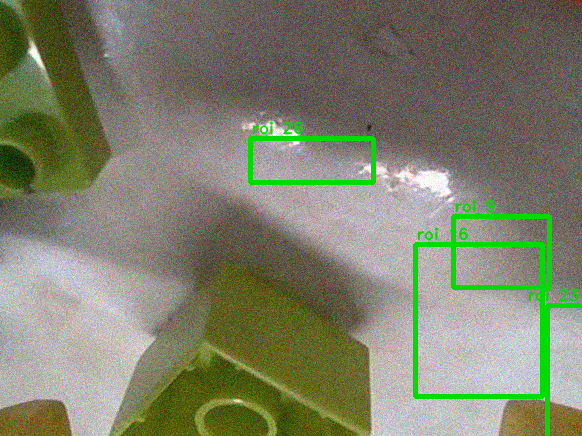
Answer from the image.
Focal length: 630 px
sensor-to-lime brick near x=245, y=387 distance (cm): 10
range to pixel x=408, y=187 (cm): 10
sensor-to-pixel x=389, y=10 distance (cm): 8
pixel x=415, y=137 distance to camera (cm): 9
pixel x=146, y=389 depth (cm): 10
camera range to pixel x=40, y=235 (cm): 11
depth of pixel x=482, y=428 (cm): 13
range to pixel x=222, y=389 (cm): 10
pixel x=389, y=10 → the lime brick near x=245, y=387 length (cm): 6
